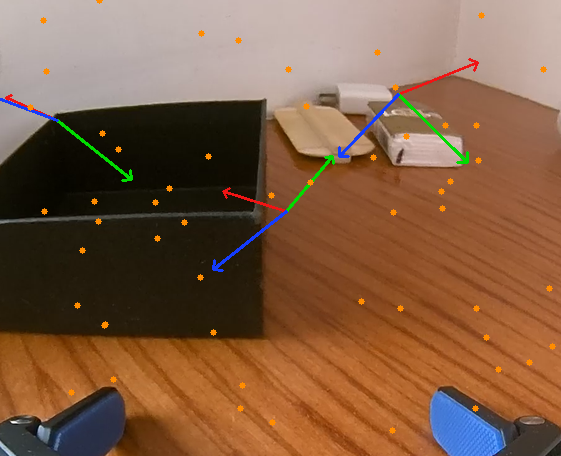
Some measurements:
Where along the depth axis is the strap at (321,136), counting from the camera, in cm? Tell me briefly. Approximately 29.8 cm.
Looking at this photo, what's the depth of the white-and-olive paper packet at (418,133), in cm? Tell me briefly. About 26.2 cm.
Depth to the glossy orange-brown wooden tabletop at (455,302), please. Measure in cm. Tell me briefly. Roughly 17.5 cm.
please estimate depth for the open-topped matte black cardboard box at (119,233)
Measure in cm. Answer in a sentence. The camera is 13.5 cm from the open-topped matte black cardboard box at (119,233).
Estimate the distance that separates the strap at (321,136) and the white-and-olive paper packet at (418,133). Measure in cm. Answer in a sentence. I'd say 6.4 cm.
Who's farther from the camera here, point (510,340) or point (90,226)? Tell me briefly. Point (510,340).
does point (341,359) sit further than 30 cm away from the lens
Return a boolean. False
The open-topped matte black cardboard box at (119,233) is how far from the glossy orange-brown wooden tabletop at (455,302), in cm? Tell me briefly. Approximately 12.8 cm.
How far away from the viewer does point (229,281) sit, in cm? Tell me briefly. Depth: 14.4 cm.
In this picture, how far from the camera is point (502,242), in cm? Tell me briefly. Somewhere near 20.8 cm.
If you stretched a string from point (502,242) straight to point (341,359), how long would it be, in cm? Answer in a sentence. That's roughly 11.0 cm.
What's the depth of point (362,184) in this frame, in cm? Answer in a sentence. I'd estimate 25.9 cm.
